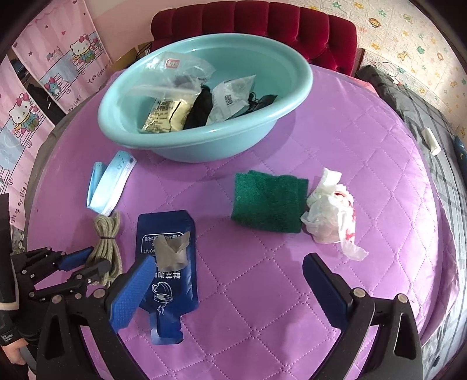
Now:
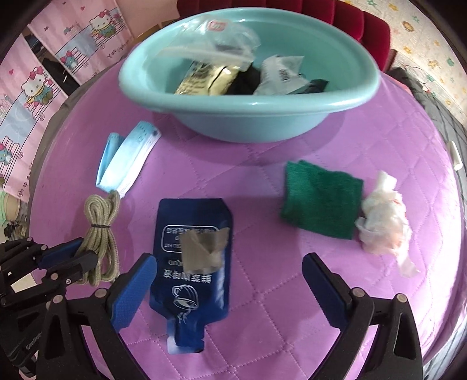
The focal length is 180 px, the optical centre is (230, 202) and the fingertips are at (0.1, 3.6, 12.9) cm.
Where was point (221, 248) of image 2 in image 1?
[184, 248]
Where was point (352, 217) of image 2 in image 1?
[297, 213]
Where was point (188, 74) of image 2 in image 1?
[154, 107]
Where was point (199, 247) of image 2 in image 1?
[167, 248]
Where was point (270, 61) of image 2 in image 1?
[218, 89]
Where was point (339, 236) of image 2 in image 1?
[286, 231]
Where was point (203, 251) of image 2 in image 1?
[170, 251]
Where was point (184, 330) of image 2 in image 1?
[164, 322]
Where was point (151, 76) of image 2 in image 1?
[124, 112]
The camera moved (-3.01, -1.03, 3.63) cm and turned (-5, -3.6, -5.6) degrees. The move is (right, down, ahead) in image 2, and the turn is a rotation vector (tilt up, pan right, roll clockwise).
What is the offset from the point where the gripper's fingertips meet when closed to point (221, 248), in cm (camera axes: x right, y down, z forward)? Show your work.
Match in image 1: (184, 248)
Lens distortion: too large to triangulate
Estimated depth ≈ 13.7 cm
Right of the camera = (x − centre x) × depth ÷ focal length = (221 − 230) × 13.7 ÷ 180 = -0.7 cm
Down from the camera = (y − centre y) × depth ÷ focal length = (248 − 202) × 13.7 ÷ 180 = 3.5 cm
Offset = (right, down, depth) − fingertips = (-0.7, 3.5, 13.7) − (0.1, 3.6, 12.9) = (-0.8, -0.1, 0.8) cm
Between the fingers? maybe
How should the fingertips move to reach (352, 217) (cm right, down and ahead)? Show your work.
Match in image 1: (297, 213)
Lens distortion: too large to triangulate
Estimated depth ≈ 13.2 cm
Right of the camera ≈ 10.7 cm
Down from the camera ≈ 1.3 cm
Offset = (right, down, depth) − fingertips = (10.7, 1.3, 13.2) − (0.1, 3.6, 12.9) = (10.6, -2.3, 0.3) cm
Between the fingers? no
